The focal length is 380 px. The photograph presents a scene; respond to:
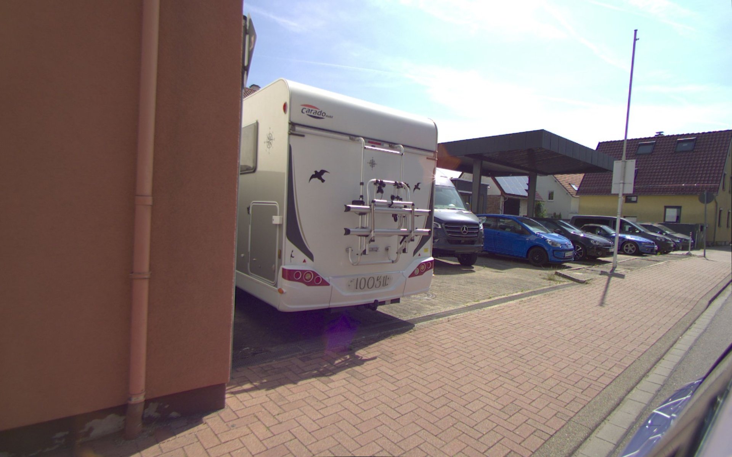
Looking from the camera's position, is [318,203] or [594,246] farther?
[594,246]

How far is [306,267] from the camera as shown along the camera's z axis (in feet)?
13.1

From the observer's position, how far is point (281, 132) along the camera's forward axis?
3798mm

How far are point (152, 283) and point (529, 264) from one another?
9631 mm

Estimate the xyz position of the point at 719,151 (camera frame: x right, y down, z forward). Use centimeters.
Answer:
(2795, -546, 2951)

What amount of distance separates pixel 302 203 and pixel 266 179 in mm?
496

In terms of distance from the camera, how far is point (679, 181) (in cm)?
2932

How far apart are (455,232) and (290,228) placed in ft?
20.8

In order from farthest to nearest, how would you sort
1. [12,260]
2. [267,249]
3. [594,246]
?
[594,246] → [267,249] → [12,260]

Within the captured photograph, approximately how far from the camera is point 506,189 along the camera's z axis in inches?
1452

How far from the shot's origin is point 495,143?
47.0ft

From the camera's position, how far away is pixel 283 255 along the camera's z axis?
3.87 metres

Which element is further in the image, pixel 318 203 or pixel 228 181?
pixel 318 203

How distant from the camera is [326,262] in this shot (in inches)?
164

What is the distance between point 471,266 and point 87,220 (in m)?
9.82

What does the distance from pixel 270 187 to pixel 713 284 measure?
36.8 feet

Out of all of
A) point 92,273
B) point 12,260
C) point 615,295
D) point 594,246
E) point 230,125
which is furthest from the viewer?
point 594,246

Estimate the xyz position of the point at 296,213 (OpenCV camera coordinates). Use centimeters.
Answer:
(-67, -11, 394)

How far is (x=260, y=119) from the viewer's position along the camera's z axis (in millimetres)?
3630

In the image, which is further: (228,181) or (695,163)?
(695,163)

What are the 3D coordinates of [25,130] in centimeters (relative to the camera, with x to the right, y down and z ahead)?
(-170, -46, 191)

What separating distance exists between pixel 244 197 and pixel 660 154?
129 feet

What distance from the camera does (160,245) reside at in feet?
8.86
